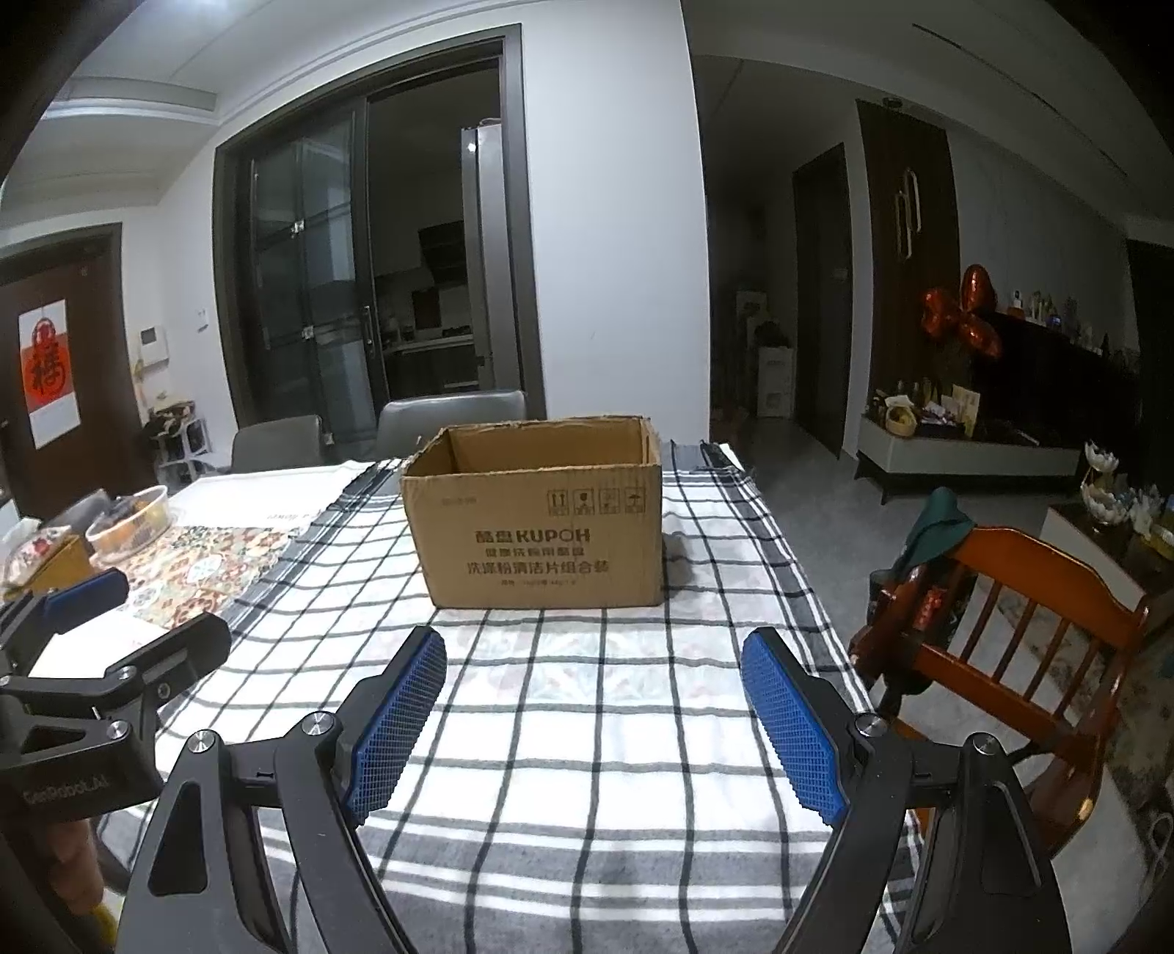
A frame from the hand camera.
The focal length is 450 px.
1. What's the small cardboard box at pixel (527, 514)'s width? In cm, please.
22.9
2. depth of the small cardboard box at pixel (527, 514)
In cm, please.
38.9
